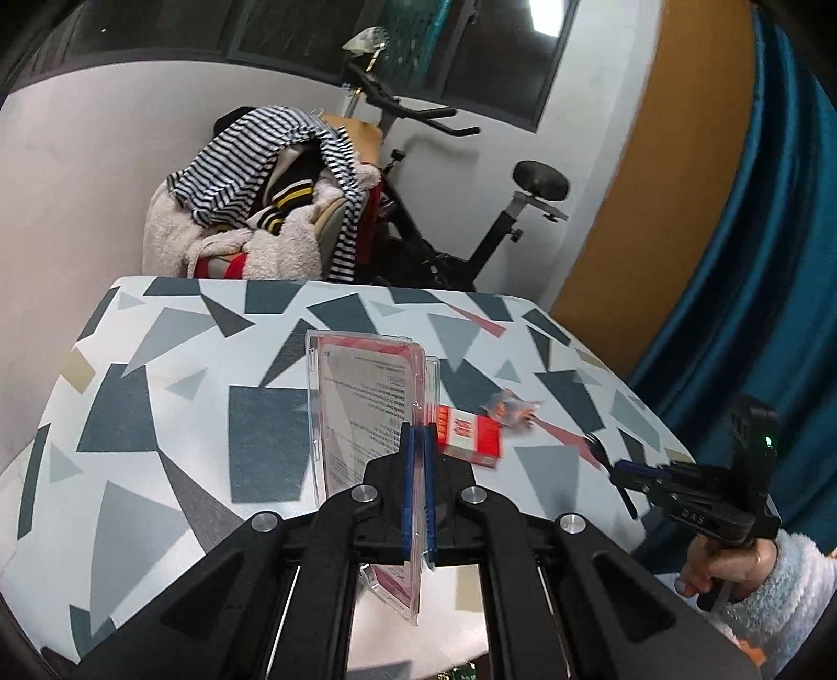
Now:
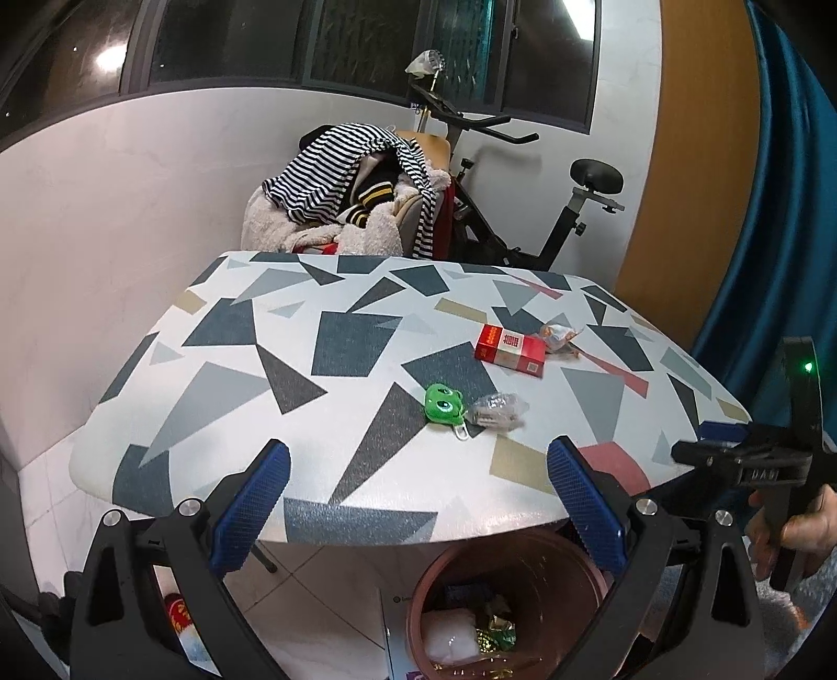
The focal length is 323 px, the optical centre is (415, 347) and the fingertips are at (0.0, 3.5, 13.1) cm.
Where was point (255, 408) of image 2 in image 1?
[178, 564]
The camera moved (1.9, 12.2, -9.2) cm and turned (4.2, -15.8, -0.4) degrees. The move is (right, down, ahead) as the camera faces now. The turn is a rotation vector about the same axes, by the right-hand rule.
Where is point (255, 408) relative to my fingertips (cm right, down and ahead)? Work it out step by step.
Same point in image 1: (178, 564)
Lens distortion: too large to triangulate
Estimated depth ≈ 28.7 cm
Right of the camera ≈ -15.9 cm
Down from the camera ≈ 6.1 cm
From the fingertips = (right, down, depth) - fingertips = (-15.9, 6.1, 28.7) - (0.0, 3.5, 13.1) = (-15.9, 2.6, 15.6) cm
Between the fingers? no
